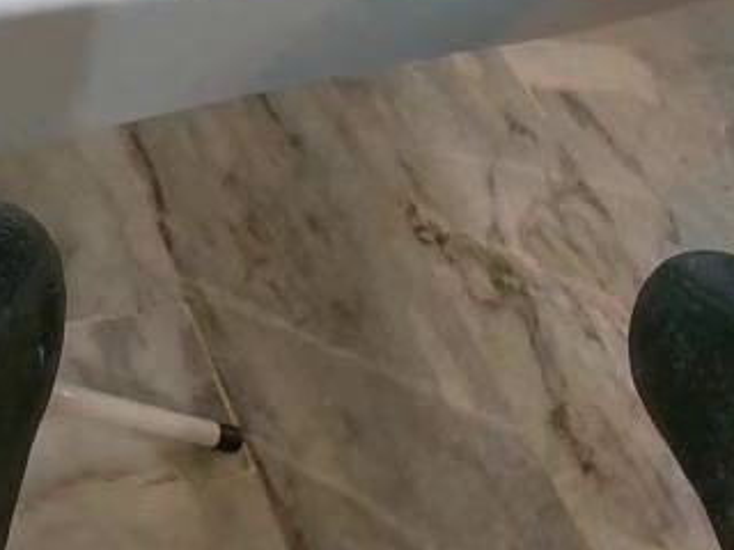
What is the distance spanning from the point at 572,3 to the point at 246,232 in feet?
2.62

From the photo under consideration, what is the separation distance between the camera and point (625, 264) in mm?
1206

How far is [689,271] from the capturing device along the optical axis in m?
0.10

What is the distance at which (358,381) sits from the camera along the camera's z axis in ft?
3.21

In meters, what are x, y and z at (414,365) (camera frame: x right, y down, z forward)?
(0.049, 0.097, 1.011)

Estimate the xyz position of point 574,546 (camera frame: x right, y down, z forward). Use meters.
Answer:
(0.208, 0.275, 0.977)

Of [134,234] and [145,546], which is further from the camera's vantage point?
[134,234]

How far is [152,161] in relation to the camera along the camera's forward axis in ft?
3.35

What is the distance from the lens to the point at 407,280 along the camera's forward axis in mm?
1064

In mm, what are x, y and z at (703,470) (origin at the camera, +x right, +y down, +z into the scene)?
(32, 19, 93)

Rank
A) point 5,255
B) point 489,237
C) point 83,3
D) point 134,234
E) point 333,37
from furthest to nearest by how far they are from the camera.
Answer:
point 489,237
point 134,234
point 333,37
point 83,3
point 5,255

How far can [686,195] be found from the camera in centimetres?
132.0

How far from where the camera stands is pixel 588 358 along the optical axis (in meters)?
1.10

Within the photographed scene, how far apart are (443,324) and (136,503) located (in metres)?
0.39

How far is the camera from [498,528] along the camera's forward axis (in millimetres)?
955

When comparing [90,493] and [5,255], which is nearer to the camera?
[5,255]

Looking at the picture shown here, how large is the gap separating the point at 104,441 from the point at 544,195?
2.116 ft

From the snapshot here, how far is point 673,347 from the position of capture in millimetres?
97

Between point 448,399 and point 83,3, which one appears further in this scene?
point 448,399

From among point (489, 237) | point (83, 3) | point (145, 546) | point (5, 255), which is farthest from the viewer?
point (489, 237)

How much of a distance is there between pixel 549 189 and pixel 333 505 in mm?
533

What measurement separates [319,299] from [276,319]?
58mm

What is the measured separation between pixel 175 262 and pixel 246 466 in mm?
226
